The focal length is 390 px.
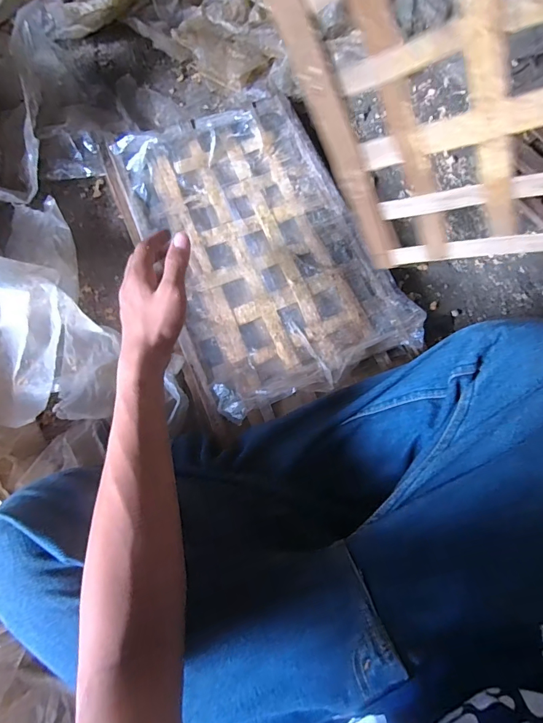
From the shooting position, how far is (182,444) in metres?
0.489

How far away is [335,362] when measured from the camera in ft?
1.856

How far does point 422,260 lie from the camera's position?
0.499 m

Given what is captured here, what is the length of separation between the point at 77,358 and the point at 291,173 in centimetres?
44.2

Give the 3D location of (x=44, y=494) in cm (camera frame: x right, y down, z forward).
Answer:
(-19.8, 11.7, 34.3)

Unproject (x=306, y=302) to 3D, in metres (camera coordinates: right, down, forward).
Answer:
(0.053, -0.089, 0.594)

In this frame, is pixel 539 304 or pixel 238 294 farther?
pixel 539 304

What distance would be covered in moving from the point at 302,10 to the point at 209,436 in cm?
43.8

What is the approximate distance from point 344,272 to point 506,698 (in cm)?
50.4

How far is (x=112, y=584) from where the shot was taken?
280mm

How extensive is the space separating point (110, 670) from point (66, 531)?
11.5cm

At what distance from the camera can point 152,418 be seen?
13.45 inches

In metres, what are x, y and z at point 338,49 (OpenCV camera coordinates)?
(0.055, -0.256, 0.322)

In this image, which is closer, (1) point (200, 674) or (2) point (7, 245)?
(1) point (200, 674)

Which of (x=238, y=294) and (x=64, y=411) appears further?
(x=238, y=294)

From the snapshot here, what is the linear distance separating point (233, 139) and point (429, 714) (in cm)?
74.4

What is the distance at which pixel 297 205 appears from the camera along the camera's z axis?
632 millimetres

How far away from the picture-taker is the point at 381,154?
0.393 metres

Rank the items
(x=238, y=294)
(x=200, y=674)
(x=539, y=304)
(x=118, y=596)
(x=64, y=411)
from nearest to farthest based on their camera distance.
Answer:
(x=118, y=596)
(x=200, y=674)
(x=64, y=411)
(x=238, y=294)
(x=539, y=304)

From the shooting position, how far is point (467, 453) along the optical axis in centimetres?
36.6

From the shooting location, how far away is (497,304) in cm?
65.3

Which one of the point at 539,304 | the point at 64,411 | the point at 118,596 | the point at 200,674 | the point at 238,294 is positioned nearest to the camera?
the point at 118,596

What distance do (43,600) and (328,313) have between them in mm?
467
